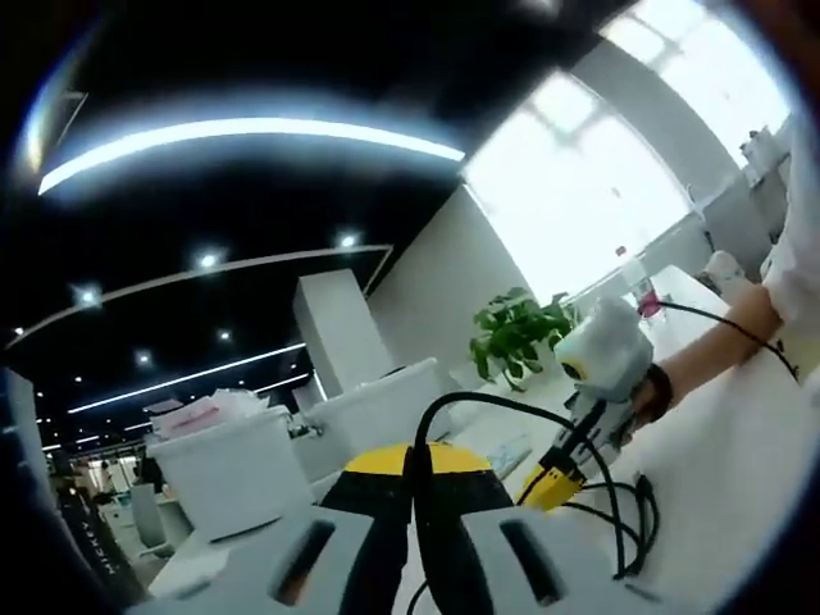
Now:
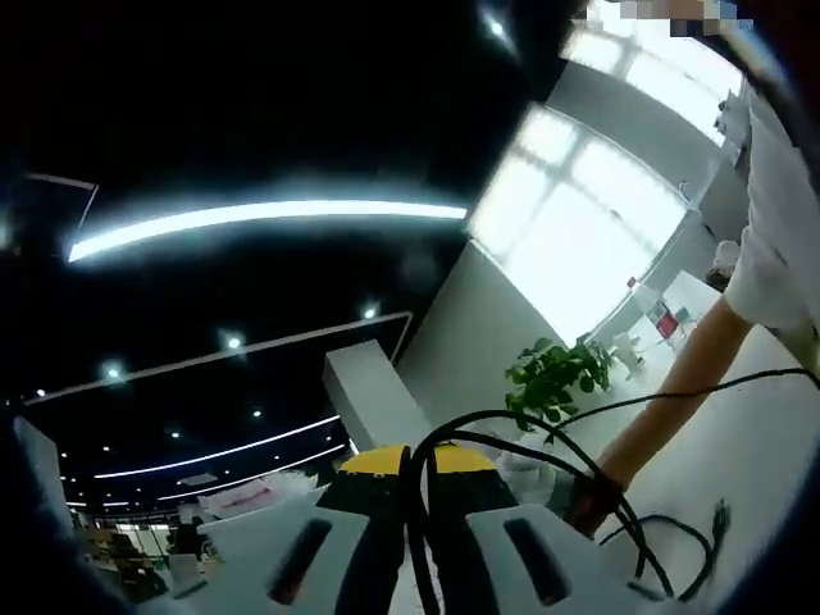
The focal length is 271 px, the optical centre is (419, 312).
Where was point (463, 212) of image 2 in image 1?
[460, 154]
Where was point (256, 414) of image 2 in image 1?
[224, 337]
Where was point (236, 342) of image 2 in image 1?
[212, 261]
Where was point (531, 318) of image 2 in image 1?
[510, 271]
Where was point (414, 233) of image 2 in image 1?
[406, 168]
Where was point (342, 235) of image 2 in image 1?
[332, 159]
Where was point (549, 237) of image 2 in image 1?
[543, 197]
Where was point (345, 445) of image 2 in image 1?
[308, 375]
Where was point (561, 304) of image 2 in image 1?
[543, 265]
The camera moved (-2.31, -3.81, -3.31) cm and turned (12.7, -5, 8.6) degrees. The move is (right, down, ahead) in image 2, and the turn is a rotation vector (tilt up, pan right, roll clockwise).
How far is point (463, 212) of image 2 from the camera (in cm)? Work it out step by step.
Match in image 1: (460, 154)
Lens distortion: too large to triangulate
Depth ≈ 266.6 cm
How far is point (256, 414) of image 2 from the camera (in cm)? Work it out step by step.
Match in image 1: (224, 337)
Lens distortion: too large to triangulate
Depth ≈ 357.8 cm
